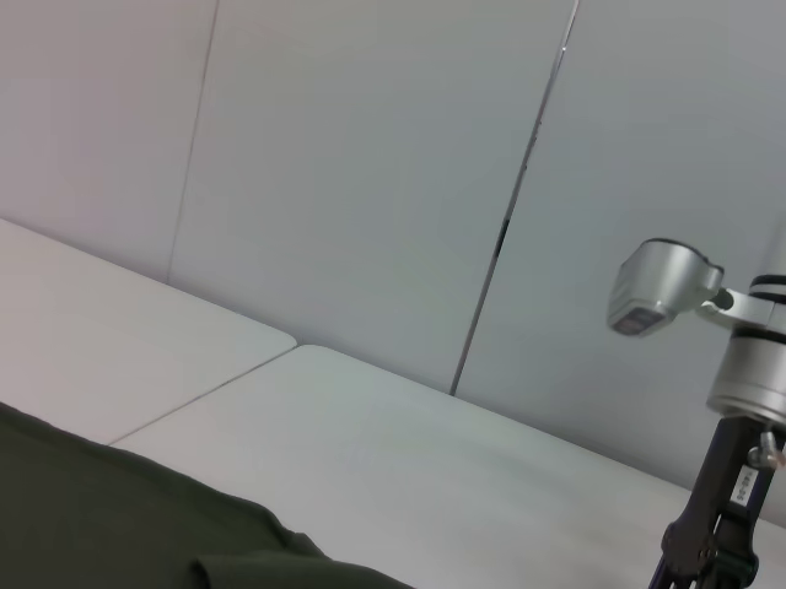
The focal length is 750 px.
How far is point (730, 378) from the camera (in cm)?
47.0
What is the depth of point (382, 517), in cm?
56.7
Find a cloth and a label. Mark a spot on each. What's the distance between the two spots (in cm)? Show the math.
Cloth: at (96, 515), depth ≈ 48.2 cm
Label: at (741, 496), depth ≈ 44.3 cm
Difference across the image ≈ 39.3 cm
Depth difference = 48.2 - 44.3 = 3.9 cm
Distance = √(difference across the image² + depth difference²) = √(39.3² + 3.9²) = 39.5 cm
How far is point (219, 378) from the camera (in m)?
0.722
